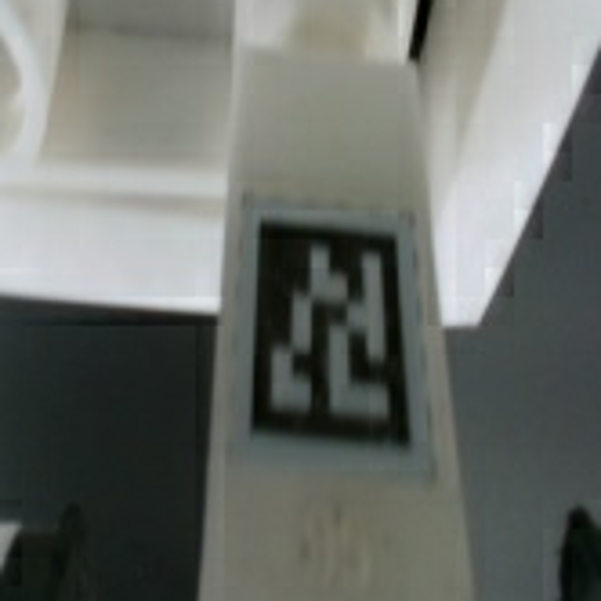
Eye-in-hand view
camera depth of the surface at 66,200 = 125 mm
the surface at 237,226 distance from viewpoint = 85 mm
the surface at 454,562-the surface at 48,52 closer to camera = The surface at 454,562
